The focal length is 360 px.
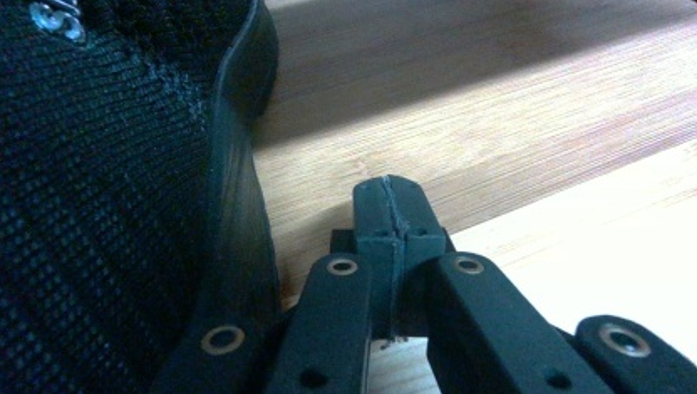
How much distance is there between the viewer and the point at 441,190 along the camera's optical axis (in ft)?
0.413

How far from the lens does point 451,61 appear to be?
16.4 cm

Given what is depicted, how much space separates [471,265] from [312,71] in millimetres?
123

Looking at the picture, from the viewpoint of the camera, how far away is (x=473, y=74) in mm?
159

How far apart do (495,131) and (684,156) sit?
6.9 cm

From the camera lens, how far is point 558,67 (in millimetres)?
160

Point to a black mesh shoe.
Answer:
(103, 205)

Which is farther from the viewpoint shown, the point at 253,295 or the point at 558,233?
the point at 558,233

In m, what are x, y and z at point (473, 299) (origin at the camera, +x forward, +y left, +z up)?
(0.060, -0.021, -0.017)

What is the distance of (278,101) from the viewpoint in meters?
0.154

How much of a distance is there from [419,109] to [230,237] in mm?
100

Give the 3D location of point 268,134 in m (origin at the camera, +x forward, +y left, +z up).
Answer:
(0.143, 0.031, 0.024)

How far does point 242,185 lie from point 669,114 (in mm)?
164

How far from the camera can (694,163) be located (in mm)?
130

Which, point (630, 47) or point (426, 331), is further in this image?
point (630, 47)

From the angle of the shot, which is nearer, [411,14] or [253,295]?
[253,295]

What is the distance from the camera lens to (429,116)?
0.146 meters

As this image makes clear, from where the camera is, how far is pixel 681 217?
0.395 ft
